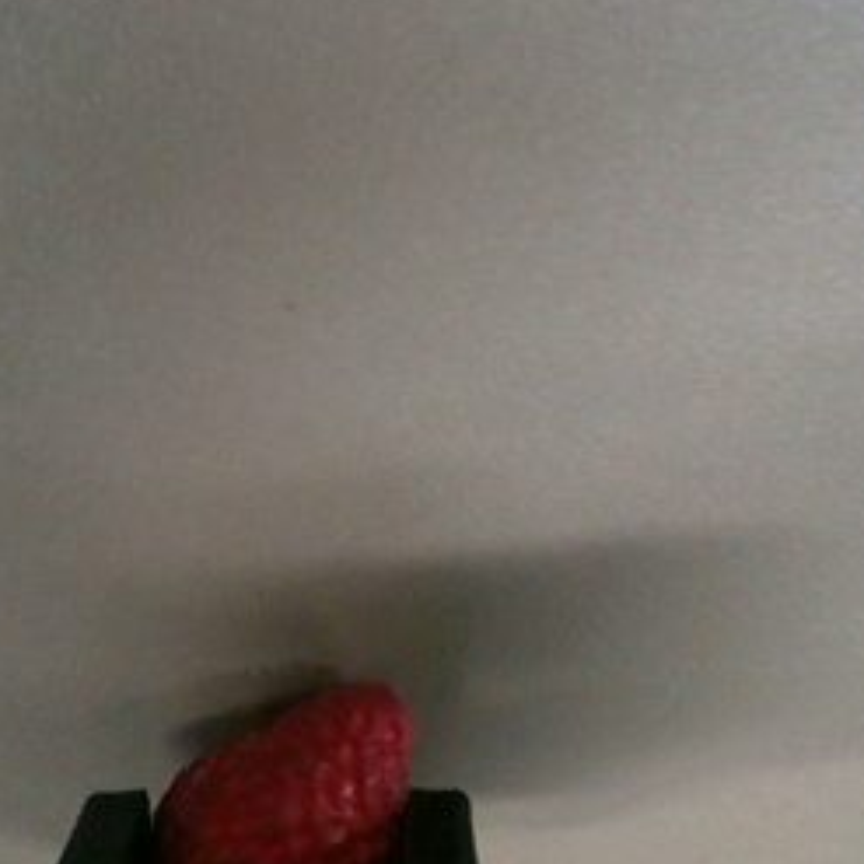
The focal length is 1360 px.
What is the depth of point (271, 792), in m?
0.145
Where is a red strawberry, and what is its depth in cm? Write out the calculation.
Pixel: (285, 848)
Edges: (157, 839), (401, 857)
Apparent size = √((401 - 157)² + (857 - 839)²) = 245 px
Physical size ≈ 2.7 cm
Depth = focal length · physical size / apparent size = 1360 · 2.7 / 245 = 15.0 cm
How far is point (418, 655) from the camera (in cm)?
15.6
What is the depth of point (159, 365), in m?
0.135
